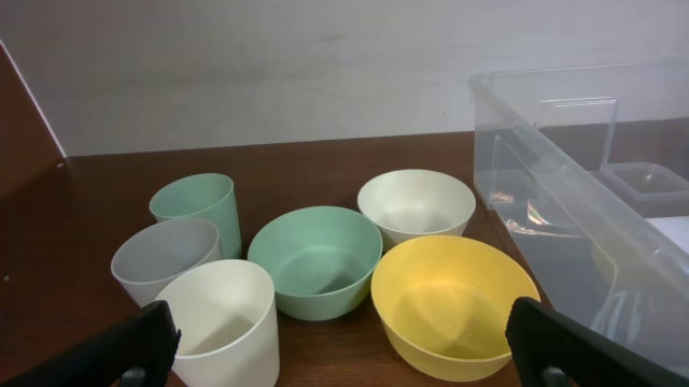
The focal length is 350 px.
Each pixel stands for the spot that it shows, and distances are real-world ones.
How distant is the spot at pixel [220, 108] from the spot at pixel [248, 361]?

19.4 in

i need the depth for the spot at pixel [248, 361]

8.2 in

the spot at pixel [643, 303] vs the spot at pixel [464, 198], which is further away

The spot at pixel [464, 198]

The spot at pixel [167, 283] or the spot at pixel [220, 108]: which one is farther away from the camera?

The spot at pixel [220, 108]

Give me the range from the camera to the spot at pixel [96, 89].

23.3 in

